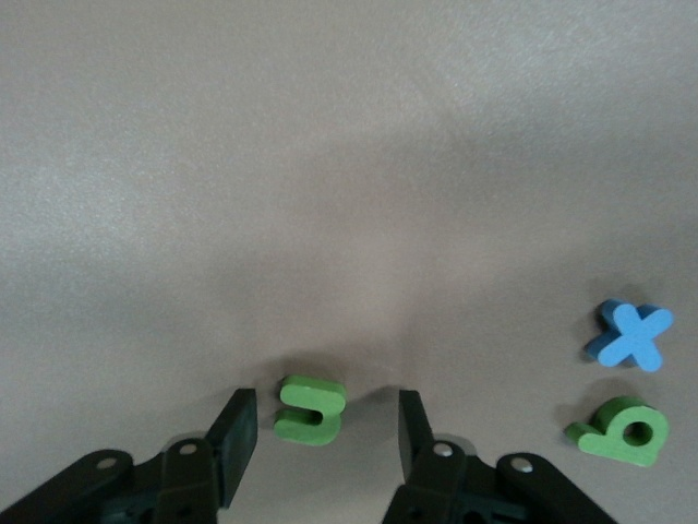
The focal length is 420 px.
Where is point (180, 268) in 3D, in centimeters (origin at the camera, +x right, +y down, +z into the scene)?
(-6.1, 0.0, 14.9)

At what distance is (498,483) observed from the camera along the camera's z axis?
0.347 ft

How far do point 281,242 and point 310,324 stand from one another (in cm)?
3.2

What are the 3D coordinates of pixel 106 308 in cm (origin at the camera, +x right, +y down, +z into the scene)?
(-8.9, 1.5, 15.1)

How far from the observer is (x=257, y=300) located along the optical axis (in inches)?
5.99

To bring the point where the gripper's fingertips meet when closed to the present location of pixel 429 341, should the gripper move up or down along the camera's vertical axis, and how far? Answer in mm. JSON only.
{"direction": "up", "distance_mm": 35}

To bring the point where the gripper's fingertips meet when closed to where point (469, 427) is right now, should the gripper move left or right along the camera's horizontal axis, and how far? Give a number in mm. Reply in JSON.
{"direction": "right", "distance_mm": 56}

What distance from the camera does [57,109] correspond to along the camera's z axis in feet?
0.45

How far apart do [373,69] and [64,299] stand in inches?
5.29

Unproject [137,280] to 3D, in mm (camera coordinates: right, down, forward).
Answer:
(-76, 5, 149)

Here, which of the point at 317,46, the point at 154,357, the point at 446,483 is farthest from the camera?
the point at 154,357

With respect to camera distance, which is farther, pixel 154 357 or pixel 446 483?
pixel 154 357

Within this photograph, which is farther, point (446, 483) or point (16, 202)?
point (16, 202)

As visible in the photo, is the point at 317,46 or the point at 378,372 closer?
the point at 317,46

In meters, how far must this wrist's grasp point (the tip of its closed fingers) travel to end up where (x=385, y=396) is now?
0.03

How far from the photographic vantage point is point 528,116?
14.1 centimetres

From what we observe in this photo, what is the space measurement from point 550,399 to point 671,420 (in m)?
0.05

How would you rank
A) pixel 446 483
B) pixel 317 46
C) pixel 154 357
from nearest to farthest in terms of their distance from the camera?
pixel 446 483 < pixel 317 46 < pixel 154 357

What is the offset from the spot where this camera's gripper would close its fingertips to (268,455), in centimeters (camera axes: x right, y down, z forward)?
(-2.2, 1.2, 0.1)

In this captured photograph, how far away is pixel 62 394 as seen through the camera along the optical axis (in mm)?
157

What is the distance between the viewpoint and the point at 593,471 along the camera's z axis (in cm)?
17.0

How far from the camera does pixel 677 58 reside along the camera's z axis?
0.455 ft

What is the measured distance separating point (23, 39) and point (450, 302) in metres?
0.17

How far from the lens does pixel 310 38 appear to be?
135 millimetres

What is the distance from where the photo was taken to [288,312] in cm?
15.3

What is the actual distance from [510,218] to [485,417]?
7.7 cm

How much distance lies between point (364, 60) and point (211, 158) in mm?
60
